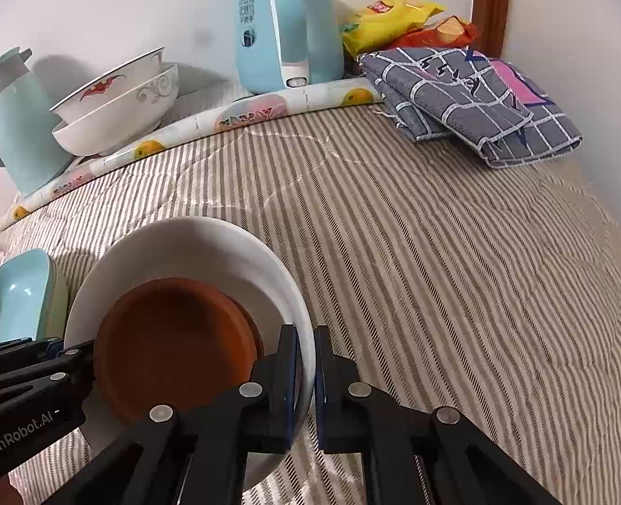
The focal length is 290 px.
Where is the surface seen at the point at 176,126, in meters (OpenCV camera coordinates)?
(-0.148, -0.141, 0.272)

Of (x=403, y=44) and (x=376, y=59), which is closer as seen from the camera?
(x=376, y=59)

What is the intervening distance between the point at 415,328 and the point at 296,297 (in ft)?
0.297

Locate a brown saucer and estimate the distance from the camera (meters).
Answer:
[177,342], 0.110 meters

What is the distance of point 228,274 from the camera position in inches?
5.31

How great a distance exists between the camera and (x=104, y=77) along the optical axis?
205mm

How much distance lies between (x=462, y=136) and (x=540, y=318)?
0.159 metres

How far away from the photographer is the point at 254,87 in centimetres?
32.7

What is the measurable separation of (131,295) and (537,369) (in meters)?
0.236

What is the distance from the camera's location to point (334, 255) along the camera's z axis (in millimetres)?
191

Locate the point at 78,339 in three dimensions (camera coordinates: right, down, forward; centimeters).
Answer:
(-11.4, 4.2, 10.2)

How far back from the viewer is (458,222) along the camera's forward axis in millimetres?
201

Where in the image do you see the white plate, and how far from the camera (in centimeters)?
(205, 240), 12.8 centimeters

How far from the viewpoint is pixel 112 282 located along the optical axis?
121mm

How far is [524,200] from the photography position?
0.695ft

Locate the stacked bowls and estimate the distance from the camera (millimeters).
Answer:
[112, 105], 222 millimeters

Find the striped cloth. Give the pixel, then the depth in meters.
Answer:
(438, 268), 0.181 meters

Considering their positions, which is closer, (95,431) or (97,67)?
(95,431)

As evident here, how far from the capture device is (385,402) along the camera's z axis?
0.071m

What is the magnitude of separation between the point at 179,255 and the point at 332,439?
0.364 ft

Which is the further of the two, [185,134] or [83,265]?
[185,134]
